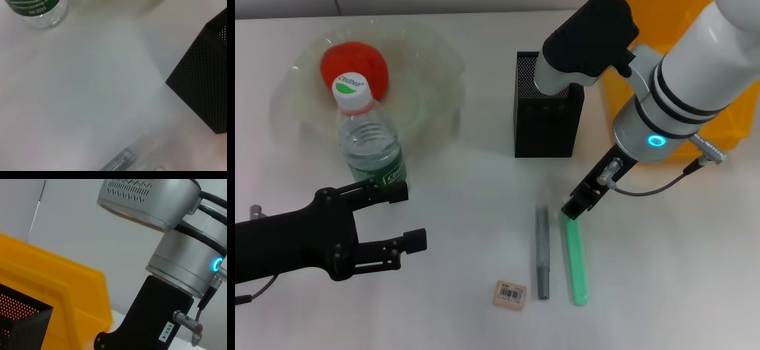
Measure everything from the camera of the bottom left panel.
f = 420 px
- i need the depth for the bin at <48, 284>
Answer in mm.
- around 441 mm
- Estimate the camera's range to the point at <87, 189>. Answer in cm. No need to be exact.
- around 87 cm
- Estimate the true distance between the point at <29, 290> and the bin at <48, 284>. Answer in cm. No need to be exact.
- around 3 cm
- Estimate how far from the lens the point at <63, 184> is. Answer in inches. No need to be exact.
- around 35 in
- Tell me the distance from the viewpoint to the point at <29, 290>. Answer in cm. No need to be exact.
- around 45 cm
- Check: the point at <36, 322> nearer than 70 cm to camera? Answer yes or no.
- yes
